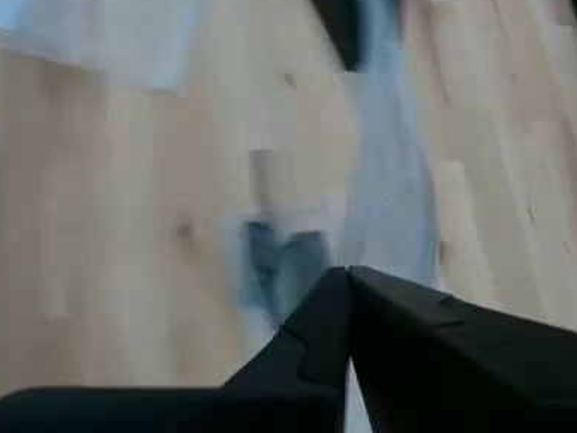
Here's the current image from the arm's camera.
[INFO] distance from camera to point (269, 95): 36.3 cm
[INFO] nearer item, point (134, 228) vs point (330, 66): Point (134, 228)
[INFO] point (72, 348) z-depth: 28.7 cm
[INFO] point (87, 191) range from camera: 31.1 cm
[INFO] depth to point (294, 84): 37.2 cm
[INFO] measured distance point (269, 95) to point (134, 228): 13.9 cm
[INFO] point (144, 247) distance from lens: 31.1 cm
[INFO] point (330, 66) ↔ point (144, 247) distance: 20.1 cm
